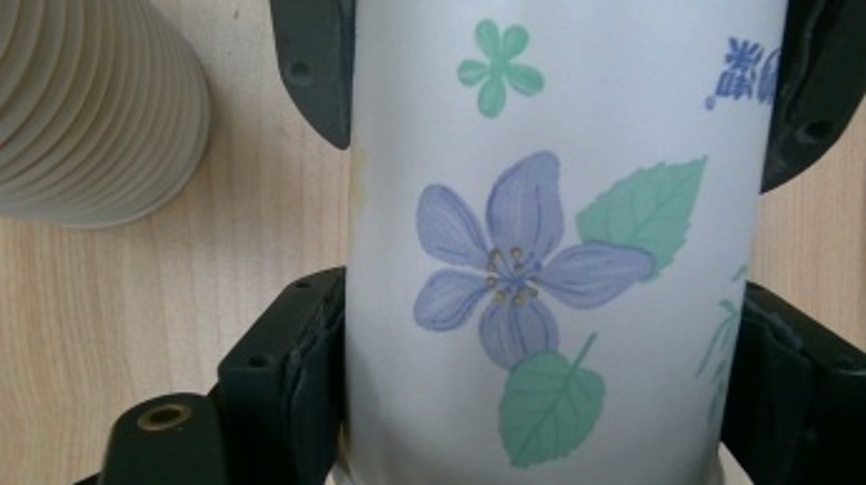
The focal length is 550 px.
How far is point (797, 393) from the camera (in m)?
0.06
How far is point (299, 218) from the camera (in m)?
0.17
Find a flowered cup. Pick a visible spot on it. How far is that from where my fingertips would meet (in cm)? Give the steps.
Where the fingertips would meet: at (513, 309), depth ≈ 11.2 cm
Flowered cup: at (559, 121), depth ≈ 4.9 cm
Ahead = object depth - fingertip depth = 4.9 - 11.2 = -6.3 cm
Right of the fingertips ≈ -0.1 cm
Down from the fingertips ≈ -1.8 cm
Distance = √(ahead² + right² + down²) = √((-6.3)² + (-0.1)² + (-1.8)²) = 6.6 cm
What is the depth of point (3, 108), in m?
0.09
